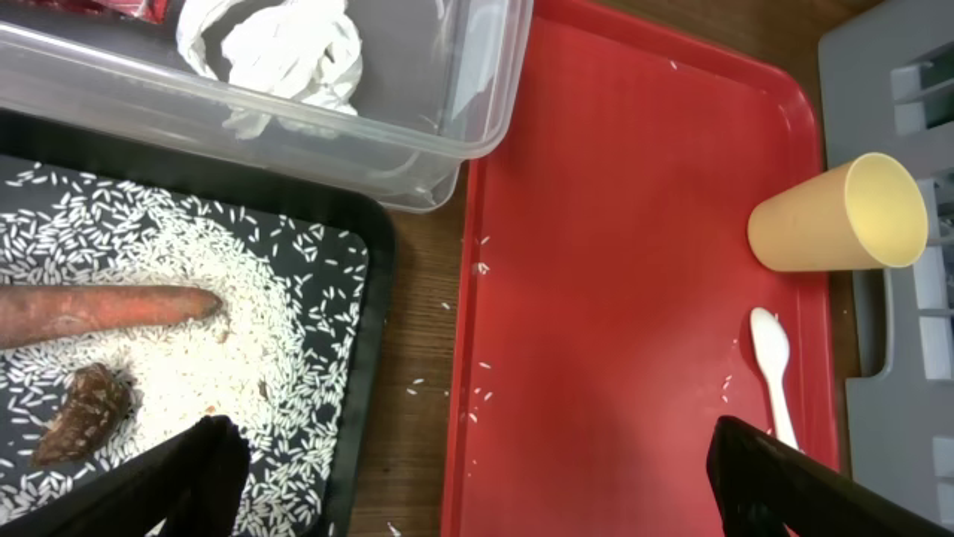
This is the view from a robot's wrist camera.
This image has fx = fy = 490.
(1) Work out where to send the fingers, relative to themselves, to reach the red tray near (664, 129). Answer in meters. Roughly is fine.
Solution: right 0.14 m, up 0.01 m, forward 0.30 m
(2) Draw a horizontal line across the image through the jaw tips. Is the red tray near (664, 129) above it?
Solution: yes
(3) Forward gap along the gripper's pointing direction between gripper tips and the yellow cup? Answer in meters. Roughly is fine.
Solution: 0.20 m
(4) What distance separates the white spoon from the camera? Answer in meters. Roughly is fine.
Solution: 0.36 m
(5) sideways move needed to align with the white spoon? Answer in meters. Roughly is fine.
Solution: right 0.22 m
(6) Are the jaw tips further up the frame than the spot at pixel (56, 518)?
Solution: yes
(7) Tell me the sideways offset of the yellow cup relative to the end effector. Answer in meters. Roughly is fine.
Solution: right 0.22 m
